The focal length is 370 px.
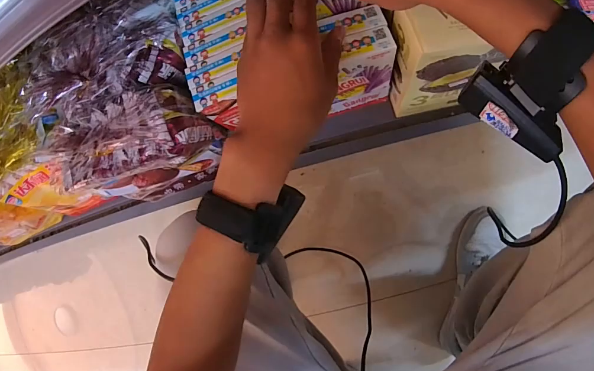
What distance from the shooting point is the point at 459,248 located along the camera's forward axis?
1.926 feet

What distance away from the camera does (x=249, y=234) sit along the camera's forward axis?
246 millimetres

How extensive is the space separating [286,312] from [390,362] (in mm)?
331

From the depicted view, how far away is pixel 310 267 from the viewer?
643 millimetres

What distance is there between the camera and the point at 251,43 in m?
0.262

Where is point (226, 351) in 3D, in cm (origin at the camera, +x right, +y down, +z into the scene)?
(-5.4, 12.6, 25.5)

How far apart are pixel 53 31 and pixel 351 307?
0.614 metres

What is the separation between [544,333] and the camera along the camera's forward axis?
0.211m

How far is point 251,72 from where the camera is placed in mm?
259

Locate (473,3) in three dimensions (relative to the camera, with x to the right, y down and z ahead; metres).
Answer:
(0.087, -0.092, 0.150)

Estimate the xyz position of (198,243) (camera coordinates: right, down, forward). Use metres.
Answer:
(-0.069, 0.040, 0.249)

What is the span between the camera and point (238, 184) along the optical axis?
0.250 metres

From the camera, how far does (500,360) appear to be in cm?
24.2

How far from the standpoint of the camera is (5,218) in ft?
1.433

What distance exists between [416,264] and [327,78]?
445 millimetres
